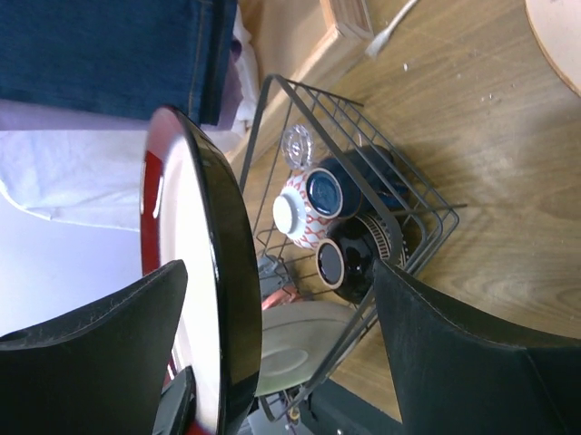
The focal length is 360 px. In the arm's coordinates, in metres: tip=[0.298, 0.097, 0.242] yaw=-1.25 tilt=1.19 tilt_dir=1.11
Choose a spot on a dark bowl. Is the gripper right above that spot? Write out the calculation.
Dark bowl: pixel (214, 222)
Going straight down, the gripper lands at: (557, 218)
Error right in the image ≈ 0.009 m (as if seen from straight overhead; perspective puts the point's pixel left of the landing spot)
Error up in the image ≈ 0.022 m
Image right, in the arm's axes = (cos(yaw), sin(yaw)) = (cos(-1.25), sin(-1.25)) = (0.315, -0.949)
Image up, in the arm's axes = (-sin(yaw), cos(yaw)) = (0.949, 0.315)
Move = error right * image right + error up * image up = 0.009 * (0.315, -0.949) + 0.022 * (0.949, 0.315) = (0.024, -0.002) m
Goal = tip + move = (0.298, 0.097) + (0.024, -0.002) = (0.322, 0.095) m
Length of the move = sqrt(0.024^2 + (-0.002)^2) = 0.024 m
Lined up (within 0.02 m)? 0.024 >= 0.02, so no
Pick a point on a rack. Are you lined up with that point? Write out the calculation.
Rack: pixel (424, 221)
Going straight down, the gripper lands at: (557, 218)
Error right in the image ≈ -0.118 m
Error up in the image ≈ -0.018 m
Image right, in the arm's axes = (cos(yaw), sin(yaw)) = (cos(-1.25), sin(-1.25)) = (0.315, -0.949)
Image up, in the arm's axes = (-sin(yaw), cos(yaw)) = (0.949, 0.315)
Move = error right * image right + error up * image up = -0.118 * (0.315, -0.949) + (-0.018) * (0.949, 0.315) = (-0.054, 0.106) m
Goal = tip + move = (0.298, 0.097) + (-0.054, 0.106) = (0.244, 0.203) m
Length of the move = sqrt((-0.054)^2 + 0.106^2) = 0.119 m
Lined up (within 0.02 m)? 0.119 >= 0.02, so no
